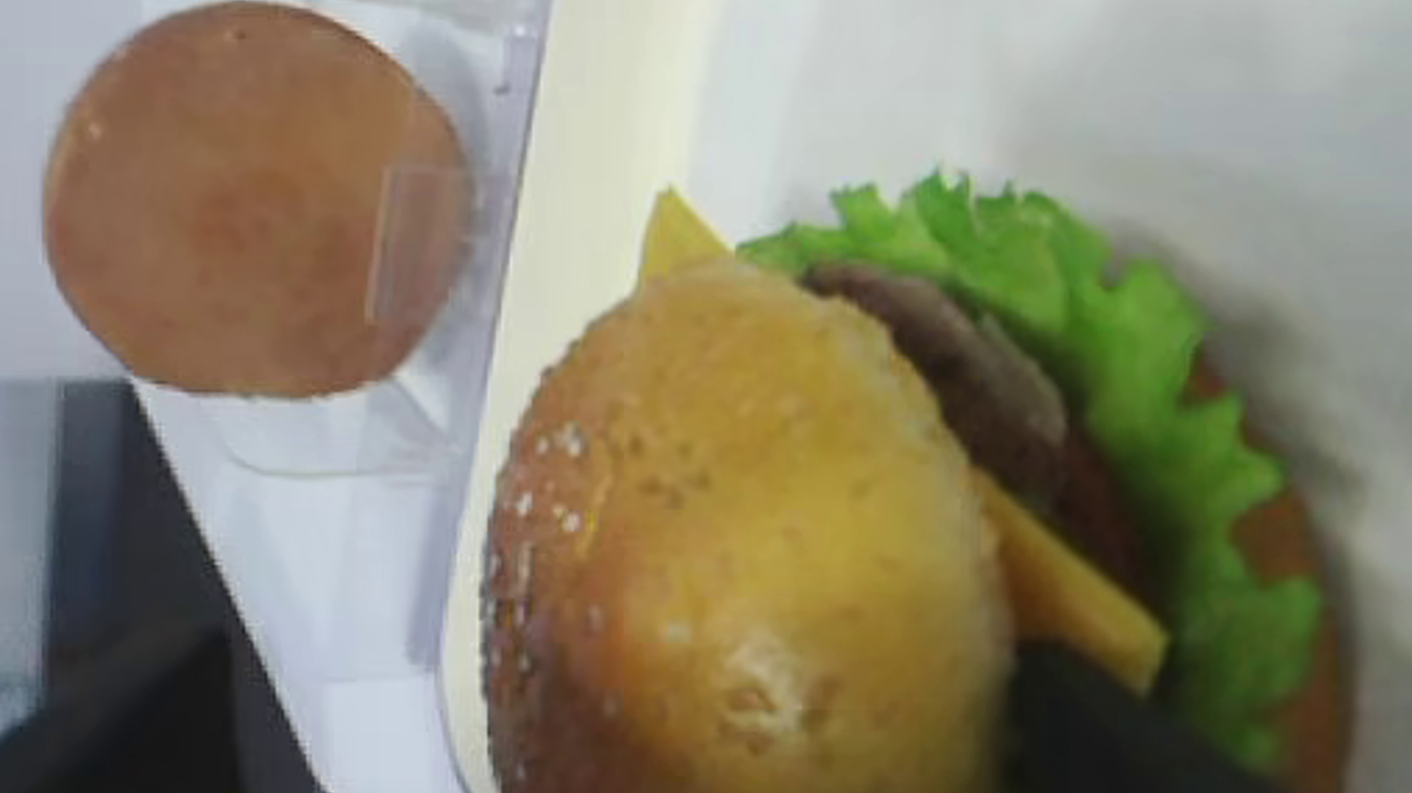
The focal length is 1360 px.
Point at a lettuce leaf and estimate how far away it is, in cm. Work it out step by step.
Position in the image: (1109, 326)
Opposite edges: (897, 202), (1312, 644)
Apparent size = √((1312 − 897)² + (644 − 202)²) = 606 px
Actual size ≈ 7.0 cm
Depth = focal length × actual size / apparent size = 1360 × 7.0 / 606 = 15.7 cm
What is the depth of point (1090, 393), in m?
0.151
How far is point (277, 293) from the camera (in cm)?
32.4
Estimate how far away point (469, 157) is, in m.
0.331
